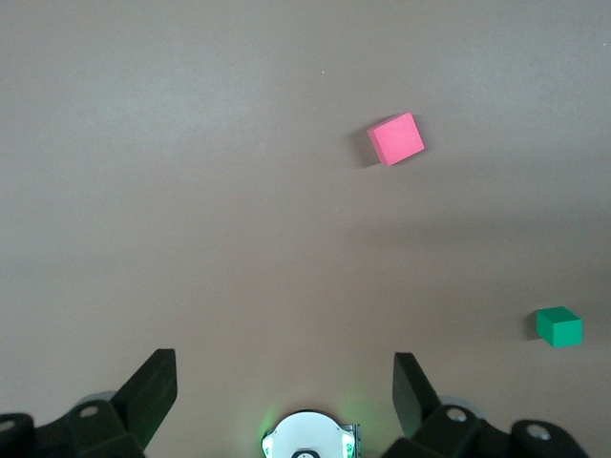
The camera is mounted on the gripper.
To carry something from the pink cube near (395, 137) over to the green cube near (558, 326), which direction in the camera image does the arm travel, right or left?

Right

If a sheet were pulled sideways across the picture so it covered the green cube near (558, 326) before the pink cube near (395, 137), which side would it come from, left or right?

Right

